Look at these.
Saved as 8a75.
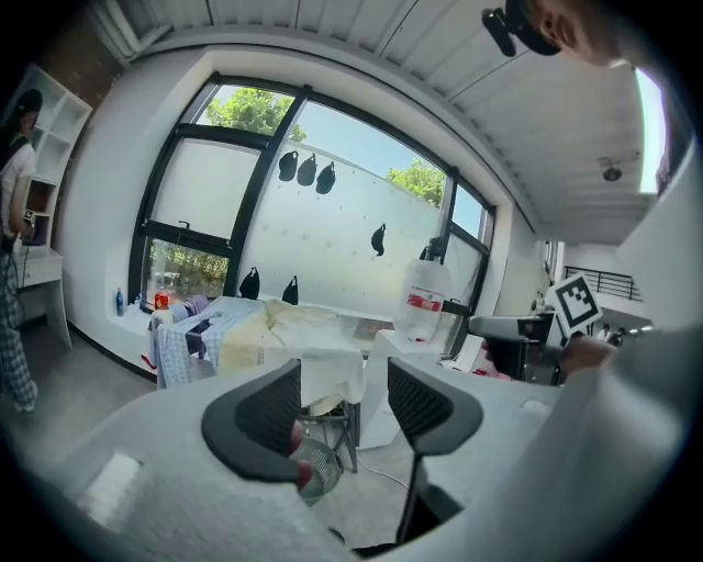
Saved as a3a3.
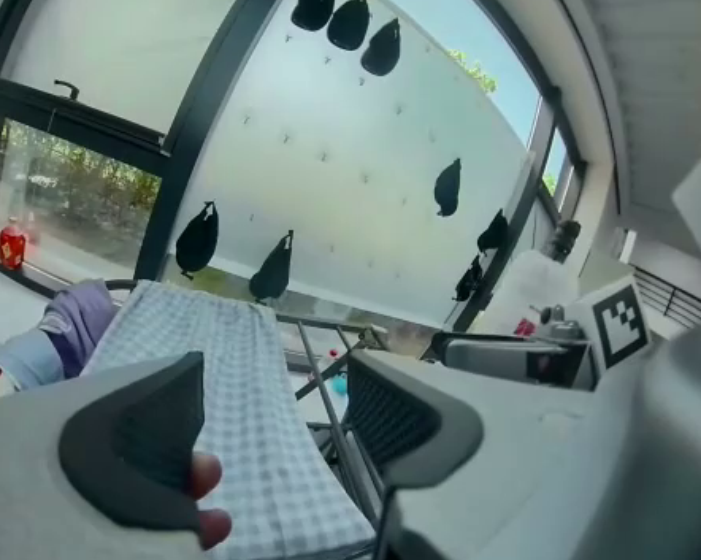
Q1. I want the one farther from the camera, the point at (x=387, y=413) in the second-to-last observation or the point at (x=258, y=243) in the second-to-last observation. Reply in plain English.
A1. Of the two, the point at (x=387, y=413) in the second-to-last observation and the point at (x=258, y=243) in the second-to-last observation, the farther is the point at (x=258, y=243) in the second-to-last observation.

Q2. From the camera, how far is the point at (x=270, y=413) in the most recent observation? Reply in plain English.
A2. Relative to the camera, the point at (x=270, y=413) in the most recent observation sits at a depth of 30.8 cm.

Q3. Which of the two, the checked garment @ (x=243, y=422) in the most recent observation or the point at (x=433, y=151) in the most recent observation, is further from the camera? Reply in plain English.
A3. Between the checked garment @ (x=243, y=422) in the most recent observation and the point at (x=433, y=151) in the most recent observation, the one lying at greater depth is the point at (x=433, y=151) in the most recent observation.

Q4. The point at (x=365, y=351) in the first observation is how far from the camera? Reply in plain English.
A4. The point at (x=365, y=351) in the first observation has a depth from the camera of 152.1 cm.

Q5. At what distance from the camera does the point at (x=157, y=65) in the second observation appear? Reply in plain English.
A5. Looking through the camera, the point at (x=157, y=65) in the second observation is about 36.4 cm away.

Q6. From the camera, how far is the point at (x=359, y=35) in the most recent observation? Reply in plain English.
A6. The camera is separated from the point at (x=359, y=35) in the most recent observation by 60.7 cm.

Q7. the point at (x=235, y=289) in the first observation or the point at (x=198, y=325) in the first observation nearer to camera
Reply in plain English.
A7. From the camera's viewpoint, the closer of the point at (x=235, y=289) in the first observation and the point at (x=198, y=325) in the first observation is the point at (x=198, y=325) in the first observation.

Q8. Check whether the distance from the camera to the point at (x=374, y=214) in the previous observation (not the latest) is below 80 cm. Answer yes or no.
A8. No

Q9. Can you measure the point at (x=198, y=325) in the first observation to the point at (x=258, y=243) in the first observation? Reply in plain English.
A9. Measured point to point, the point at (x=198, y=325) in the first observation and the point at (x=258, y=243) in the first observation are 78.1 cm apart.

